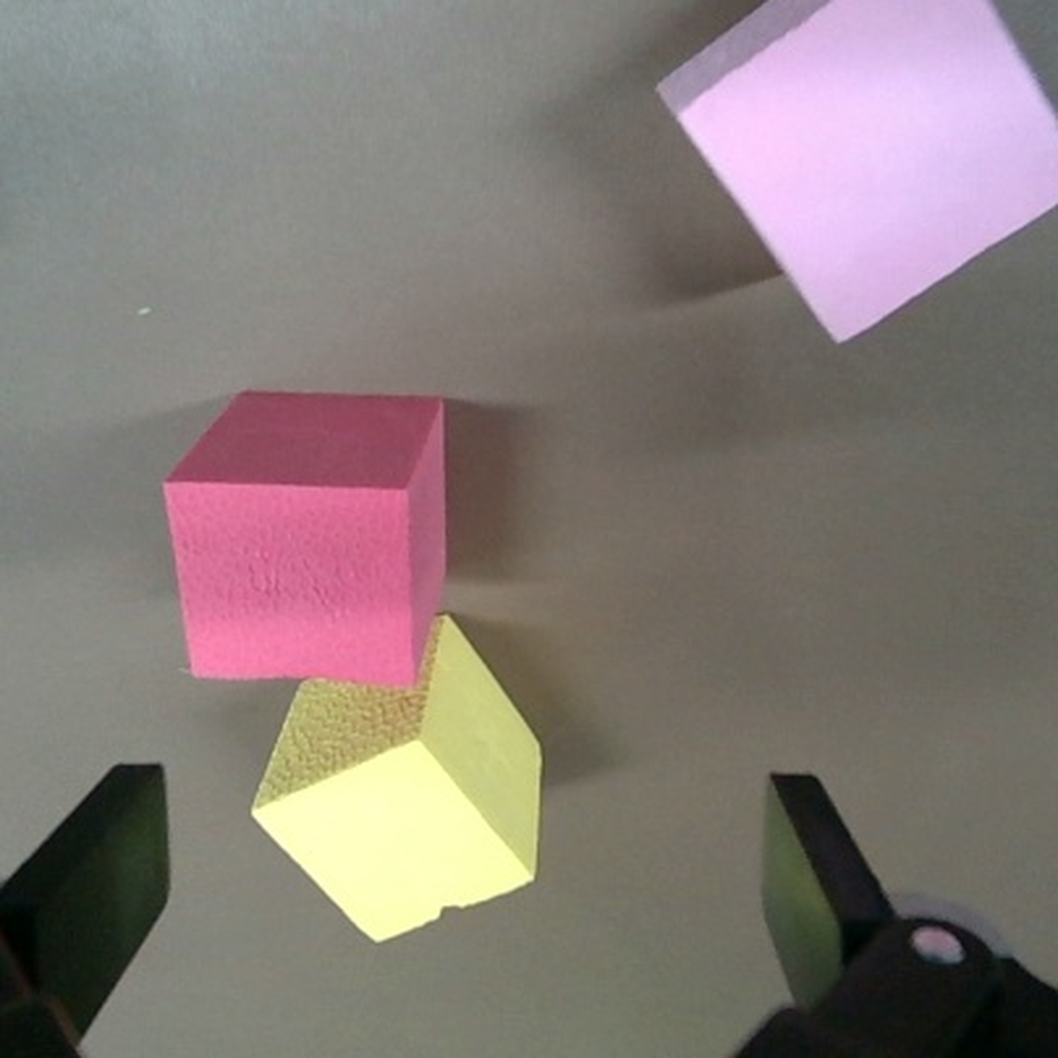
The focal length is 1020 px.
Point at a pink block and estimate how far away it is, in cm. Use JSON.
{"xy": [875, 121], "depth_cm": 20.2}
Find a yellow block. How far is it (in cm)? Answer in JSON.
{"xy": [399, 794], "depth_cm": 28.3}
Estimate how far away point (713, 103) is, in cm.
20.2
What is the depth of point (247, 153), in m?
0.269
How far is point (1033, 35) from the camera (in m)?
0.249
